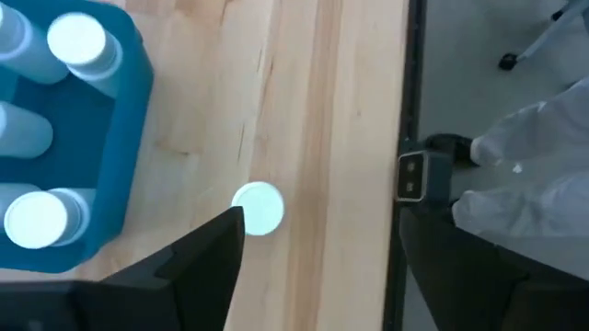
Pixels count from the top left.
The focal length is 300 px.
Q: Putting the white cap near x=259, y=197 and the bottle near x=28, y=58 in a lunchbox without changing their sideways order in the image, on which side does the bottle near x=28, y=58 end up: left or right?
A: Left.
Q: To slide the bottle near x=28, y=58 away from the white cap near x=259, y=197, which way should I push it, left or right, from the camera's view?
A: Left.
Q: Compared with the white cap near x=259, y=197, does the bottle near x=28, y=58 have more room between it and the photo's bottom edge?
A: Yes.
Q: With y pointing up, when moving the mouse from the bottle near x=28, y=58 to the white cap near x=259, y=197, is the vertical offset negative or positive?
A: Negative.
